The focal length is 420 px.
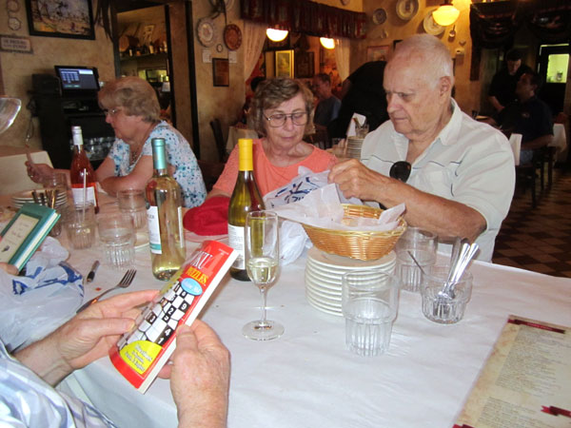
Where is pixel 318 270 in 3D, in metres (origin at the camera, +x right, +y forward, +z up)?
(0.09, 1.09, -0.15)

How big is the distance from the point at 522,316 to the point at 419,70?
105cm

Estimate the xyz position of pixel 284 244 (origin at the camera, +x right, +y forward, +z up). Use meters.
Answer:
(0.00, 1.37, -0.10)

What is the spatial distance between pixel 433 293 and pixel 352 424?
1.43 feet

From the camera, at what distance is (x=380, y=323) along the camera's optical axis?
35.1 inches

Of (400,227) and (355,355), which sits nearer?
(355,355)

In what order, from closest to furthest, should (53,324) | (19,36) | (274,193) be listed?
1. (53,324)
2. (274,193)
3. (19,36)

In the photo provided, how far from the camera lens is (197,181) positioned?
2643 millimetres

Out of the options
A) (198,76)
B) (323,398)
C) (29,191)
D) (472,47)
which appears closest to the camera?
(323,398)

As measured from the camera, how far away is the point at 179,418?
27.0 inches

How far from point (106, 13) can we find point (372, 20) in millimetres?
6330

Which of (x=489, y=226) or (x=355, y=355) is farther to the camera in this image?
(x=489, y=226)

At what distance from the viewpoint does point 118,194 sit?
6.09ft

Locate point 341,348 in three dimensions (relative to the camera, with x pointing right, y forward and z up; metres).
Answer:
(0.12, 0.93, -0.30)

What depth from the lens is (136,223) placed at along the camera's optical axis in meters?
1.81

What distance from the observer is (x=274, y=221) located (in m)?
1.04

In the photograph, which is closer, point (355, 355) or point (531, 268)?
point (355, 355)

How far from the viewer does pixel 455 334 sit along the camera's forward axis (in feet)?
3.19

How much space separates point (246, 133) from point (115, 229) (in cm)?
448

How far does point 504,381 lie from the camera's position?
0.79 m

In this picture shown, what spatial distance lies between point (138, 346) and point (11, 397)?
21cm

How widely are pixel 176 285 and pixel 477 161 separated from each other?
1.33m

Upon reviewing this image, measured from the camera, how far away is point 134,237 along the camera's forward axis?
4.83ft
